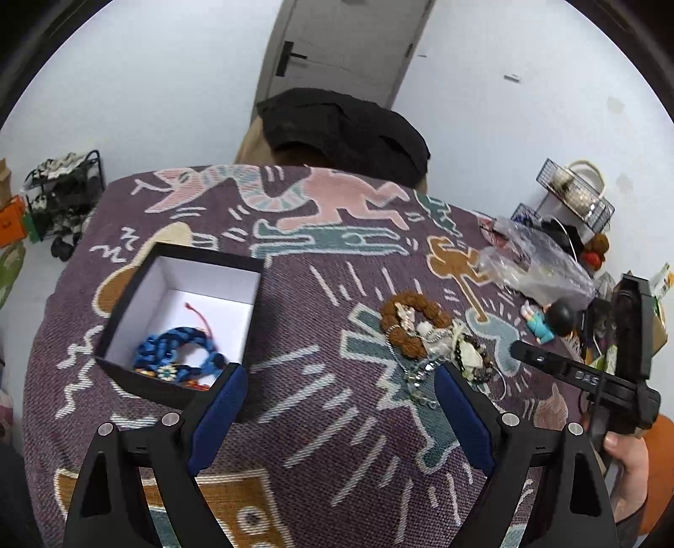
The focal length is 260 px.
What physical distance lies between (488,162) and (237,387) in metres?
1.189

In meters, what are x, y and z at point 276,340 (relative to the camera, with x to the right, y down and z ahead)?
(-0.055, 0.041, 0.219)

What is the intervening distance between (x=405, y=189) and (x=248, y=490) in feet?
1.726

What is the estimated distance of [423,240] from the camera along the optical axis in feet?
1.353

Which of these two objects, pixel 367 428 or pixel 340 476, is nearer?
pixel 340 476

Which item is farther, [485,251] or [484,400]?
[485,251]

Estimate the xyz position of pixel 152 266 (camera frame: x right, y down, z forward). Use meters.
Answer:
(-0.156, -0.023, 0.174)

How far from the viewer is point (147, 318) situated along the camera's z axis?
0.574ft

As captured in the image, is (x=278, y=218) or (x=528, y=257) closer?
(x=278, y=218)

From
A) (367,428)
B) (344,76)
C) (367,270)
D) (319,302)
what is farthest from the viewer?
(344,76)

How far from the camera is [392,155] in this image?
57.8cm

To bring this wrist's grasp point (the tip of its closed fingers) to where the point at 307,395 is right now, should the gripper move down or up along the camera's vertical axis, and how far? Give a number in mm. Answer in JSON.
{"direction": "down", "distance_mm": 46}

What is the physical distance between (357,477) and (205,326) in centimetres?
17.5

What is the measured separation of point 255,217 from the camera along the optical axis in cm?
32.9

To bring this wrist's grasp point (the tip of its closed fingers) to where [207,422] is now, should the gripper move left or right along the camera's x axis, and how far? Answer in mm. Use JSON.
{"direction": "left", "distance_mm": 44}

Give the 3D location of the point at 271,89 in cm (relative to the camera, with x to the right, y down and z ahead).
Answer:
(-39.0, -115.8, 110.6)

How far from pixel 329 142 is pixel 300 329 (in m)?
0.494

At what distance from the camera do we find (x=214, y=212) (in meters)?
0.315

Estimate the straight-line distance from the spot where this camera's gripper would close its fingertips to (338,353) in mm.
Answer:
100

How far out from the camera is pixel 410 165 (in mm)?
593

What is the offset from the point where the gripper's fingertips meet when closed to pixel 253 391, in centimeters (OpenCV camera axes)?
(-6.6, 4.1, 5.2)

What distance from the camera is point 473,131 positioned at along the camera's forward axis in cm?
90.1

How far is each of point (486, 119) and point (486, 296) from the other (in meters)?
0.986

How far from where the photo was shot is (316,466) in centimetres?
15.6

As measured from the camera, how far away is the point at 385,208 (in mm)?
450

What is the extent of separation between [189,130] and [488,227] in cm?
156.8

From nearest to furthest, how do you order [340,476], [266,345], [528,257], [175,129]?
[340,476]
[266,345]
[528,257]
[175,129]
